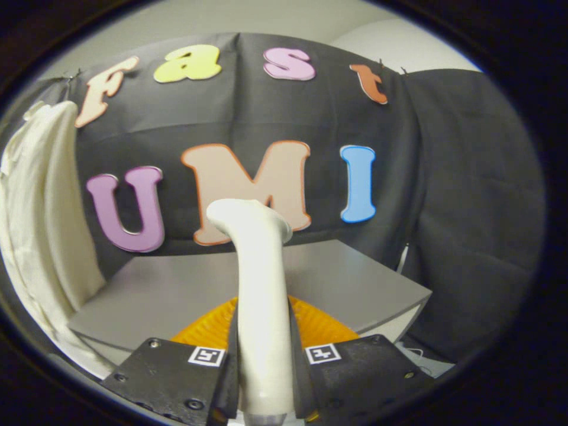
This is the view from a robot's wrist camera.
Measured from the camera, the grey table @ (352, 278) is 29.5 cm away.
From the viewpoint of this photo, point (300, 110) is 54.1 cm away.
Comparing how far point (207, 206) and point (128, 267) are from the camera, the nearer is point (128, 267).
